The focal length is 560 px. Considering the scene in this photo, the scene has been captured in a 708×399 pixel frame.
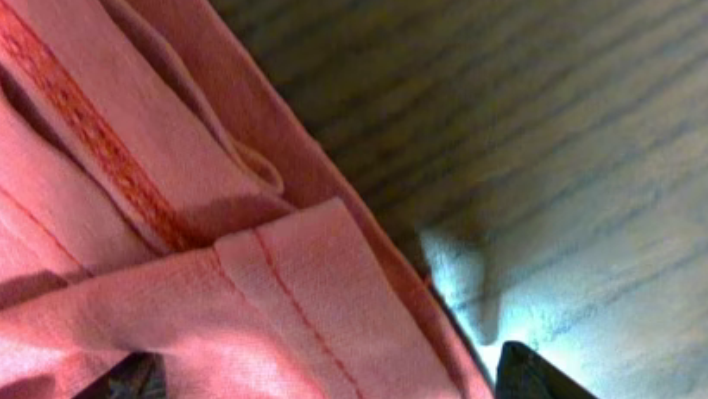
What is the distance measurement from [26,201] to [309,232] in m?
0.04

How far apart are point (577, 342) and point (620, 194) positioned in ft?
0.10

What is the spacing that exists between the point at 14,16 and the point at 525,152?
0.08 m

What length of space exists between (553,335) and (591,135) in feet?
0.12

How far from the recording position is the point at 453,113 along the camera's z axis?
0.09 metres

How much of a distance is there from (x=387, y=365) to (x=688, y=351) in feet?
0.19

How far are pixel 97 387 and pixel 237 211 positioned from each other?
0.03m

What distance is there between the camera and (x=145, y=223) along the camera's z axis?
86 millimetres

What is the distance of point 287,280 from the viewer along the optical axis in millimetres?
86

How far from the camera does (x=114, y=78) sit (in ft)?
0.26

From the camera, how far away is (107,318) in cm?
8.7

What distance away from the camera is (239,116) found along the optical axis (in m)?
0.09

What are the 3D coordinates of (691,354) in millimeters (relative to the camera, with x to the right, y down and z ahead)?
(62, 29, 107)

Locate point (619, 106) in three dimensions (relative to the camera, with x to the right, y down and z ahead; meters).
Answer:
(0.041, -0.015, 0.088)

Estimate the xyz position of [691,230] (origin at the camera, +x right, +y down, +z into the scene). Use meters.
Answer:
(0.057, 0.005, 0.097)

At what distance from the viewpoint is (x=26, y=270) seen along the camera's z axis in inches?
3.55

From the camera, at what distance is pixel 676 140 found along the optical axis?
91 mm

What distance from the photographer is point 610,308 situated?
4.04 inches
